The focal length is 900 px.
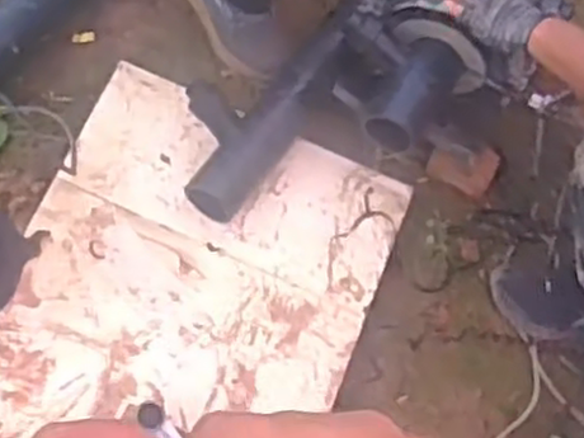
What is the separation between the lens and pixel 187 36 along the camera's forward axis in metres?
1.630

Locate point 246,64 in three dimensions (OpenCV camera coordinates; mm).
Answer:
(-81, -272, 1583)

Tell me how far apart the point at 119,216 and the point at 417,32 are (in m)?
0.537

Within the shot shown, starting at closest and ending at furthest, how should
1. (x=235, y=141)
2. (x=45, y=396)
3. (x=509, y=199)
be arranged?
1. (x=45, y=396)
2. (x=235, y=141)
3. (x=509, y=199)

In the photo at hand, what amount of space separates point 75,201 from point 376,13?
54.8cm

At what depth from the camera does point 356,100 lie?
5.024ft

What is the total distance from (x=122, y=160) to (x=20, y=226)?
19.3 cm

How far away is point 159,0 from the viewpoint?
161.3 centimetres

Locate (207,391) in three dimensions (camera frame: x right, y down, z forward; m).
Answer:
(-0.128, 0.261, 1.347)

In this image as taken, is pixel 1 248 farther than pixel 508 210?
No

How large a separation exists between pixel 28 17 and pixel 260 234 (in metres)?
0.524

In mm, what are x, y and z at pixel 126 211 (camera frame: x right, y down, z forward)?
(-266, -12, 1422)

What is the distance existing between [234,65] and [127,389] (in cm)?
60.3

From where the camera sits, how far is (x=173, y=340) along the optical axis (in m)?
1.369

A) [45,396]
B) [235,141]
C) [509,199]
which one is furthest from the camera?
[509,199]

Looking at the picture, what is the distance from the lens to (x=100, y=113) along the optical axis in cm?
146.3

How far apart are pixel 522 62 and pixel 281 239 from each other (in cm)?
45.0

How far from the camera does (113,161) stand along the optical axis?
1.439 metres

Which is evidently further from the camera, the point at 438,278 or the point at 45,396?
the point at 438,278

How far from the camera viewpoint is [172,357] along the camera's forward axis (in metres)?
1.360

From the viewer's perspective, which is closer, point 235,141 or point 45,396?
point 45,396

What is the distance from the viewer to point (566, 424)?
1470 mm

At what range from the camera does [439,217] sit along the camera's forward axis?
5.118ft
